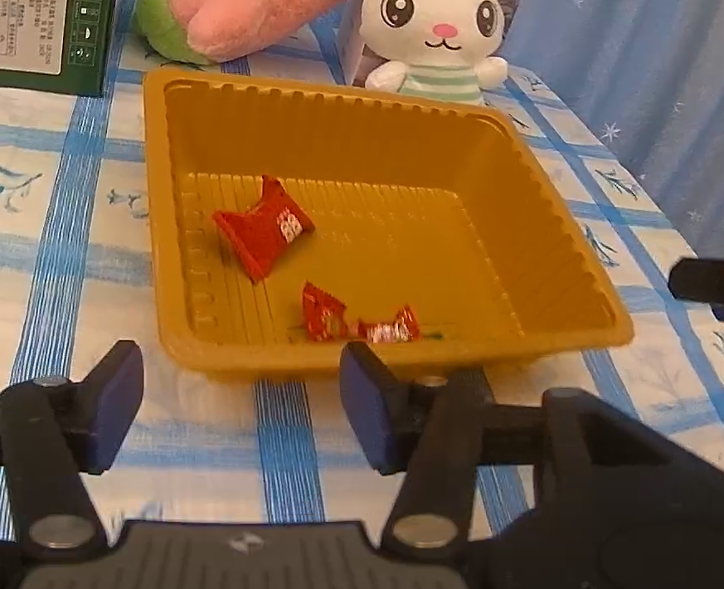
<question>What distance is point (276, 109) from the camera at in centimetres? Use a full sentence.</question>
<answer>The estimated depth of point (276, 109) from the camera is 38.1 cm.</answer>
<question>What distance is point (296, 313) from the camera at in centimetres? Use a full sentence.</question>
<answer>The estimated depth of point (296, 313) from the camera is 34.8 cm.</answer>
<question>What distance is point (494, 321) from the camera at in centimetres? Use a full sentence.</question>
<answer>The estimated depth of point (494, 321) from the camera is 40.4 cm.</answer>
<question>What distance is point (556, 237) from the camera at in centimetres? Use a full sentence.</question>
<answer>The estimated depth of point (556, 237) from the camera is 39.5 cm.</answer>
<question>What distance is point (82, 61) from the camera at in centimetres? Use a full sentence.</question>
<answer>The estimated depth of point (82, 61) from the camera is 40.1 cm.</answer>
<question>What distance is point (241, 324) from the camera at in centimetres? Use a full sentence.</question>
<answer>The estimated depth of point (241, 324) from the camera is 32.9 cm.</answer>
<question>I'm wondering how far point (241, 324) is from point (556, 237). Measure in centimetres. Use a full sentence.</question>
<answer>The 3D distance between point (556, 237) and point (241, 324) comes to 21.0 cm.</answer>
